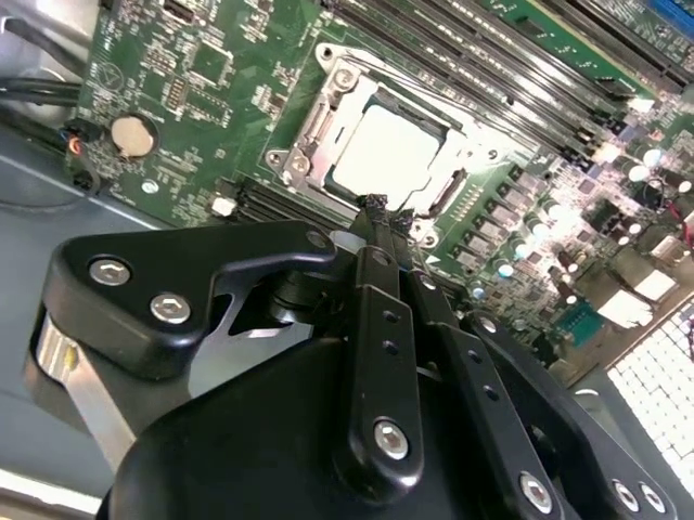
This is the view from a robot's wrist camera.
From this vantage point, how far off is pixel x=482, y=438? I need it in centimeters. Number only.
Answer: 7.1
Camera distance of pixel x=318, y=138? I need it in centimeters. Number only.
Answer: 20.7
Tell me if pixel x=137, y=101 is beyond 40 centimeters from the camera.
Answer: No.
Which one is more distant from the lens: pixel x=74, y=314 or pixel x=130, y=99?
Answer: pixel x=130, y=99
